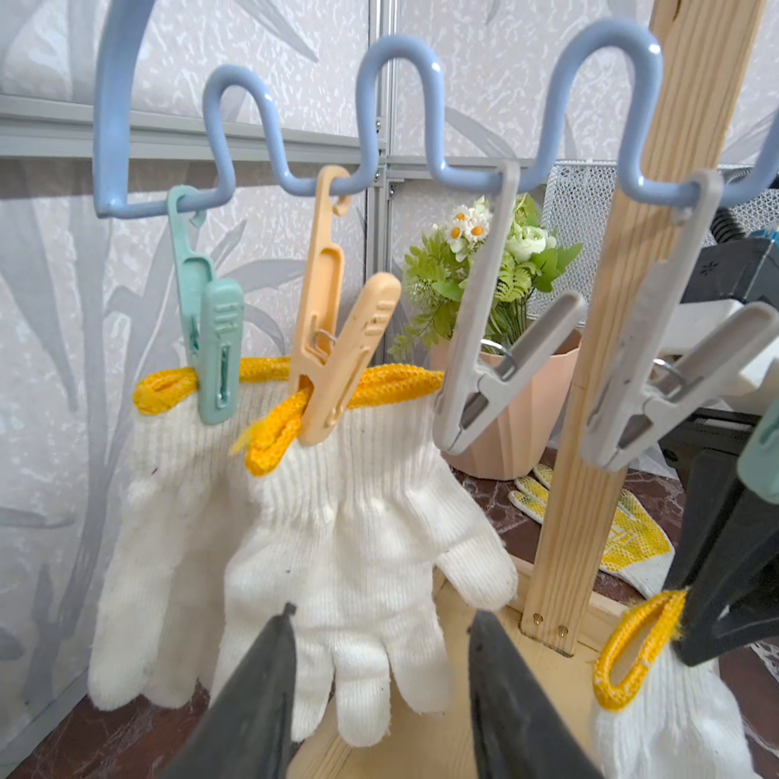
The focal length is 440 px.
Query: For the clip @ (212, 339), give the up-or-down offset from the gripper's boresight in the wrist image.
[1] 1.6 inches down
[2] 1.6 inches up
Result: 2
Query: Sideways adjustment for the glove @ (364, 507)?
Result: 0.3 inches to the left
Query: Camera distance of the clip @ (212, 339)?
[1] 8.7 inches
[2] 24.8 inches
[3] 5.2 inches
[4] 14.7 inches
Result: 3
Query: Looking at the image, is the clip @ (212, 339) situated on the gripper's left or right?
[1] left
[2] right
Result: 1
Query: how far forward must the claw go to be level with the glove @ (364, 507)
[1] 1.9 inches
[2] 0.8 inches
[3] 3.0 inches
[4] 1.3 inches
Result: 3
